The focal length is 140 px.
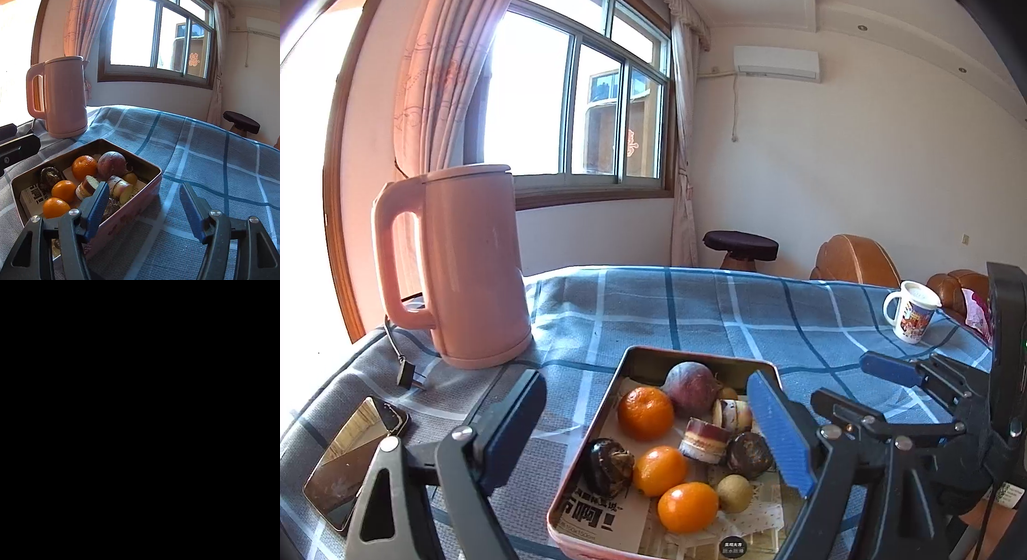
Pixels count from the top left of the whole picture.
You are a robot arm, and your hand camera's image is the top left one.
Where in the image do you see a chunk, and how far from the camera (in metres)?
(88, 186), 0.167 metres

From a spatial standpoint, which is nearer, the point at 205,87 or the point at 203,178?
the point at 203,178

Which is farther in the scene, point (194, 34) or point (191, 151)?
point (194, 34)

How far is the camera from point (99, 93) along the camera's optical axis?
1083 mm

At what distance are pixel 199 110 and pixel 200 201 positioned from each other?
2.19 m

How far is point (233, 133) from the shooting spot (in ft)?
1.09

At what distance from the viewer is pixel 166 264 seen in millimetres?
111

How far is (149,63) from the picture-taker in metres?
1.34

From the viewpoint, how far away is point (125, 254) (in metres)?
0.12

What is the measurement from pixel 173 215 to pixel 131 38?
4.693 feet

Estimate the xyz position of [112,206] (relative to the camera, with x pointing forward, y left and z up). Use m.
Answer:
(0.158, 0.034, -0.082)

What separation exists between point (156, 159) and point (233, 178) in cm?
18.2

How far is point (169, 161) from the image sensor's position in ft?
0.97

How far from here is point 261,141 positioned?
1653mm

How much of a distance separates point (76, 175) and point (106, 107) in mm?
308

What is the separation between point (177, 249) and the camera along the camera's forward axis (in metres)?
0.13

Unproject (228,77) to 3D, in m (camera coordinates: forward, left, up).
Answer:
(1.904, -1.514, 1.108)
